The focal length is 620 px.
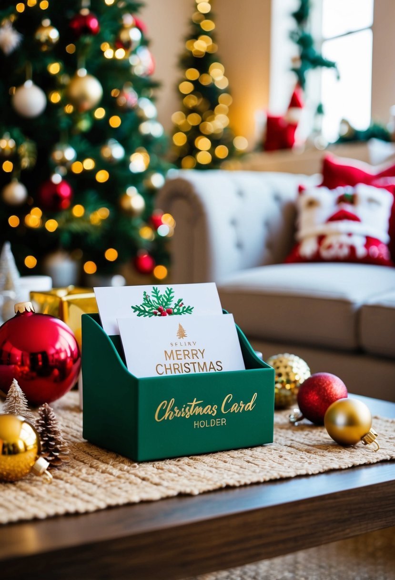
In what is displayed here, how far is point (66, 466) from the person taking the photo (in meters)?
0.62

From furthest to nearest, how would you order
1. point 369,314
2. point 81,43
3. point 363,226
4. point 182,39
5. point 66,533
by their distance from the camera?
point 182,39 → point 81,43 → point 363,226 → point 369,314 → point 66,533

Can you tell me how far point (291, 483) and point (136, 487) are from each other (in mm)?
145

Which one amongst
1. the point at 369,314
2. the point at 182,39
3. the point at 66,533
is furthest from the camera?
the point at 182,39

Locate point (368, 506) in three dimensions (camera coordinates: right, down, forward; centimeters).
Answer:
(16, 20, 58)

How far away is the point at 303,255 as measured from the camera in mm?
2039

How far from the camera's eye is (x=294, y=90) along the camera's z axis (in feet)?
11.6

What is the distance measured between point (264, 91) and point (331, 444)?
3.55 metres

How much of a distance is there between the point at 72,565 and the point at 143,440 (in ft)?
0.63

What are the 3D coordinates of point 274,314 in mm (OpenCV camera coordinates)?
(213, 68, 1717)

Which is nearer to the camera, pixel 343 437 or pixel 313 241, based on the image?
pixel 343 437

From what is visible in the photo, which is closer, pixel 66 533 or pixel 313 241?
pixel 66 533

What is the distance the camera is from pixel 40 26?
9.16 ft

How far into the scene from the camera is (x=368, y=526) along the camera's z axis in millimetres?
591

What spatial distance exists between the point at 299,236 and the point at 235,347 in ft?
4.66

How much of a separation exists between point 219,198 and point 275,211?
0.26m

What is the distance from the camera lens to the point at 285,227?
225cm

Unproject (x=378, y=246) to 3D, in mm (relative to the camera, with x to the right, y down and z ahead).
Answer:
(558, -134, 1915)

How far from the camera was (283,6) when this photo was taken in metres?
3.86

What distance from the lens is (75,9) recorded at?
119 inches

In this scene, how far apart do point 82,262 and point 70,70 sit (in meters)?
0.95

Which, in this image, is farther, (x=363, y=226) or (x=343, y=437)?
(x=363, y=226)

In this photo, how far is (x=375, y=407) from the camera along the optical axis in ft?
3.07
